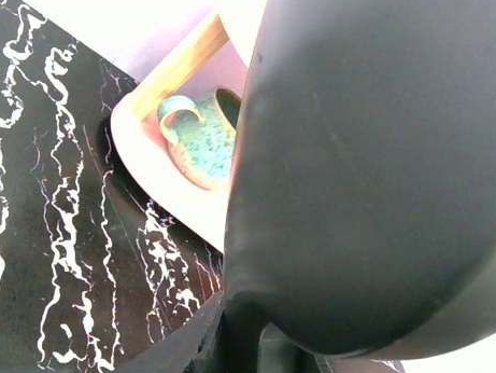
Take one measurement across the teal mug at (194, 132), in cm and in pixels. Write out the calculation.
Actual size ≈ 8.9 cm
Opposite edges: (188, 179), (200, 97)
Apparent size = √((200 − 188)² + (179 − 97)²) = 83 px
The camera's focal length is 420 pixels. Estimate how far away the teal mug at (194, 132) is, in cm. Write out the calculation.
Depth = focal length × actual size ÷ apparent size = 420 × 8.9 ÷ 83 = 45.0 cm
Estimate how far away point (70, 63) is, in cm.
46.7
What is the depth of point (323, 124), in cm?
7.1
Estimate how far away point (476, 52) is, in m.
0.05
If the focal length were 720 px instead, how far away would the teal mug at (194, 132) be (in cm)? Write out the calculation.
Depth = focal length × actual size ÷ apparent size = 720 × 8.9 ÷ 83 = 77.2 cm
